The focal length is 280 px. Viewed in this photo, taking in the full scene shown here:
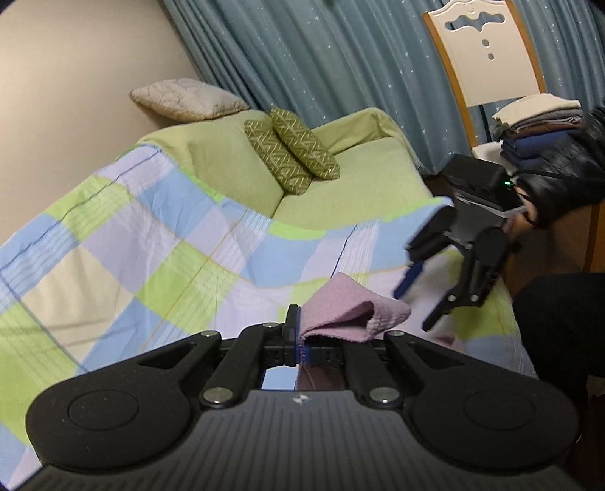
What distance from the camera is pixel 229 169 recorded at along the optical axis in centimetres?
86.9

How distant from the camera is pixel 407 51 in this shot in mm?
1228

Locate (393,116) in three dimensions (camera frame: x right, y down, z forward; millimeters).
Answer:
(531, -768, 1465)

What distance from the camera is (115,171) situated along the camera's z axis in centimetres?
54.0

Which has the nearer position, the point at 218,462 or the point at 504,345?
the point at 218,462

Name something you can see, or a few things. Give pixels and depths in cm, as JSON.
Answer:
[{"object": "green sofa", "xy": [340, 189], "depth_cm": 98.7}, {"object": "blanket", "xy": [158, 264], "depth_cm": 51.9}, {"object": "beige pillow", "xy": [186, 98], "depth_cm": 100.9}, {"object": "white chair", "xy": [488, 56], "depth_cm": 69.1}]

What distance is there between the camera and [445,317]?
1.112ft

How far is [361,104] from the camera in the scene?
1.48 metres

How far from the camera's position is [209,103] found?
103.1 cm

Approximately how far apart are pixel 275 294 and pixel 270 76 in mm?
1456

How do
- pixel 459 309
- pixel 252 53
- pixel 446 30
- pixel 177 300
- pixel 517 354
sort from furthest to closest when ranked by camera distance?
pixel 252 53 → pixel 446 30 → pixel 177 300 → pixel 459 309 → pixel 517 354

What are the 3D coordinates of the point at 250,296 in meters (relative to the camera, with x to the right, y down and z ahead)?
(-0.109, 0.101, 0.573)

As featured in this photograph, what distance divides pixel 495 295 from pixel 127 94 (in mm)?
1446

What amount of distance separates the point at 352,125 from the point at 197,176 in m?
0.99

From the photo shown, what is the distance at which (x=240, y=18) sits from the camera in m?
1.27

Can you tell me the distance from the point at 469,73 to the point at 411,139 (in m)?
0.77

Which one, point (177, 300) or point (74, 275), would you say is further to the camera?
point (177, 300)

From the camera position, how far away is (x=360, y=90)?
1.42 meters
